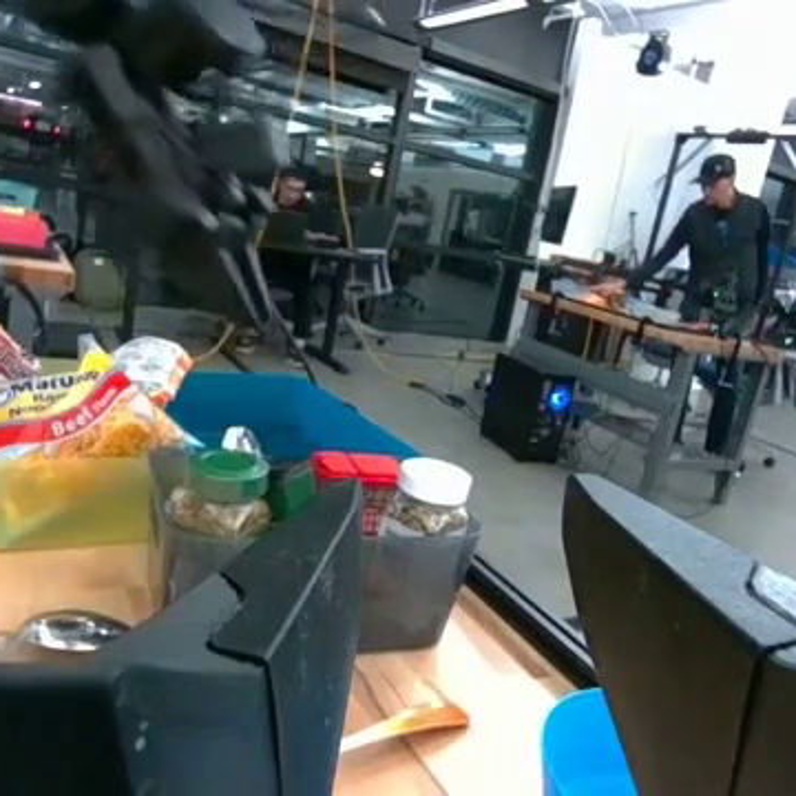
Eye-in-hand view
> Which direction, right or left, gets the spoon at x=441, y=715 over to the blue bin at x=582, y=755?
Right.
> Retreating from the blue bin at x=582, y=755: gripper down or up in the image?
Up.
